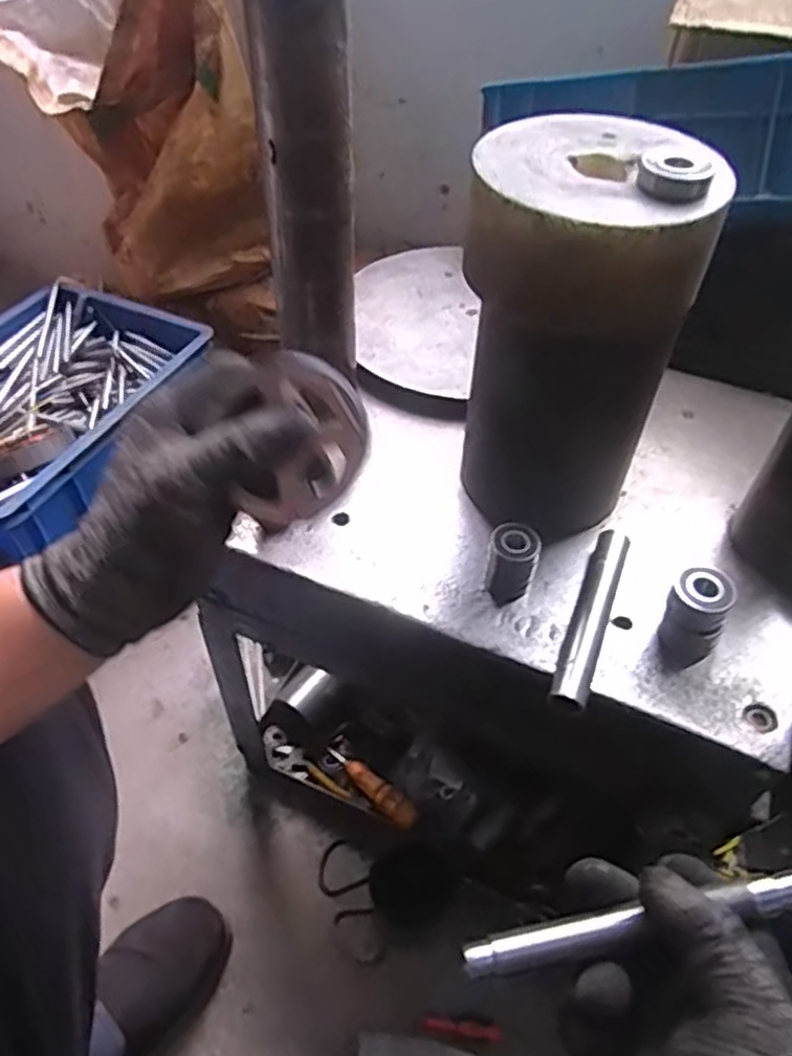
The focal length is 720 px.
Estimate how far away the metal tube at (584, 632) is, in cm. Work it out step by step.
Edge pixels: (613, 529), (565, 707)
Physical size across the line of sight: about 12.7 cm
Apparent size = sqrt((613 - 565)^2 + (707 - 529)^2) = 184 px
Distance from the camera = focal length * physical size / apparent size = 720 * 12.7 / 184 = 49.7 cm
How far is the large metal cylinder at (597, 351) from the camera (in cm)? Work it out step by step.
Edge pixels: (639, 120), (491, 526)
Physical size across the line of sight: about 30.0 cm
Apparent size = sqrt((639 - 491)^2 + (526 - 120)^2) = 432 px
Distance from the camera = focal length * physical size / apparent size = 720 * 30.0 / 432 = 50.0 cm
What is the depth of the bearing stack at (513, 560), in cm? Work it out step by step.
Edge pixels: (519, 524), (500, 607)
Physical size across the line of sight: about 6.1 cm
Apparent size = sqrt((519 - 500)^2 + (607 - 524)^2) = 85 px
Distance from the camera = focal length * physical size / apparent size = 720 * 6.1 / 85 = 51.7 cm
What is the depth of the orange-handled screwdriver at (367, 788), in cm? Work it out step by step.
Edge pixels: (328, 748), (415, 823)
Physical size across the line of sight: about 13.6 cm
Apparent size = sqrt((415 - 328)^2 + (823 - 748)^2) = 115 px
Distance from the camera = focal length * physical size / apparent size = 720 * 13.6 / 115 = 85.1 cm
